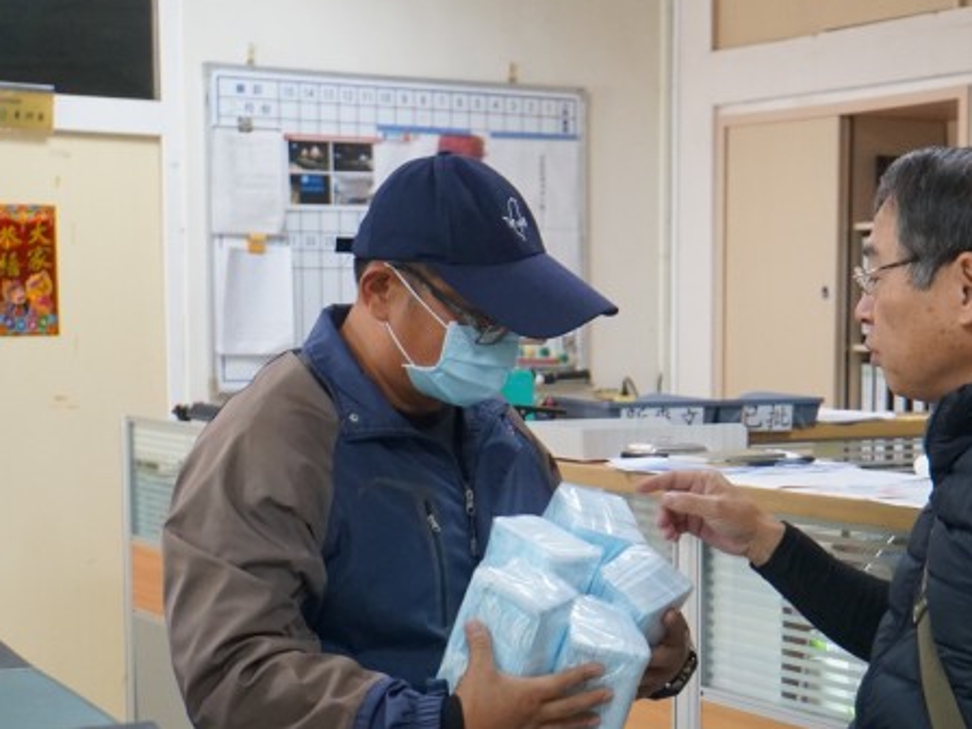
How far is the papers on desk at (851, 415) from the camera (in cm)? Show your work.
Edge pixels: (817, 413), (896, 417)
True size: about 18.8 cm
Size in pixels = sqrt((896 - 817)^2 + (417 - 413)^2) = 79 px
Focal length: about 1740 px
Depth = focal length * true size / size in pixels = 1740 * 18.8 / 79 = 414.1 cm
